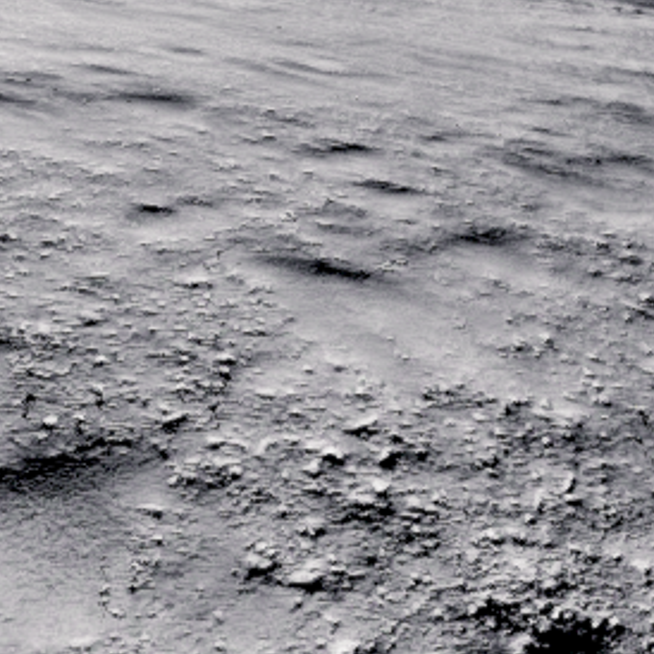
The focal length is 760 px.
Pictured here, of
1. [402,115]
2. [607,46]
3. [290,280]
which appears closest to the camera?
[290,280]

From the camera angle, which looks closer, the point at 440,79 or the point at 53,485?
the point at 53,485

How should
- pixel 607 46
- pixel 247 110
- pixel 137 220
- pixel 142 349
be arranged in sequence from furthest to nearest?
pixel 607 46
pixel 247 110
pixel 137 220
pixel 142 349

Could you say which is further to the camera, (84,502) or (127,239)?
(127,239)

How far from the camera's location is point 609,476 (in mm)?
4220

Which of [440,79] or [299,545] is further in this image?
[440,79]

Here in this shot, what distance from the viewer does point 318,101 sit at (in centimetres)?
953

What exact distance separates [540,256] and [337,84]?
5.25m

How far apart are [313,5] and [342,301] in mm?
14328

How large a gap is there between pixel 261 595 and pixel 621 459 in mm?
2242

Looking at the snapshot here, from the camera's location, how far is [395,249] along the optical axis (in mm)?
6111

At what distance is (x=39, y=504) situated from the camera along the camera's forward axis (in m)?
3.43

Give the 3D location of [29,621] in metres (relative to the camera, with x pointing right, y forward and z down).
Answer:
(-0.99, 3.01, 0.97)

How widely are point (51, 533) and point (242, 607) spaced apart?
0.81m

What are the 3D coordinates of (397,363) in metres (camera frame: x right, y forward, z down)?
(0.45, 4.73, 0.19)

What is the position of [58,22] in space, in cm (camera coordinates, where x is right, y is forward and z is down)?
(-380, 1092, -441)

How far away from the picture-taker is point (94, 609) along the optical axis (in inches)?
121

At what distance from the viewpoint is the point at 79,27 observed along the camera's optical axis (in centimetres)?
1089

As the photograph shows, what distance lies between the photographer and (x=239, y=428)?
401 centimetres

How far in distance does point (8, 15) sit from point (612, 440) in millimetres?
10113

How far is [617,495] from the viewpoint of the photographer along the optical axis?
13.5 feet

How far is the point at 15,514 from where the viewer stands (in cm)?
338

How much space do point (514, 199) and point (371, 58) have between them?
636 cm
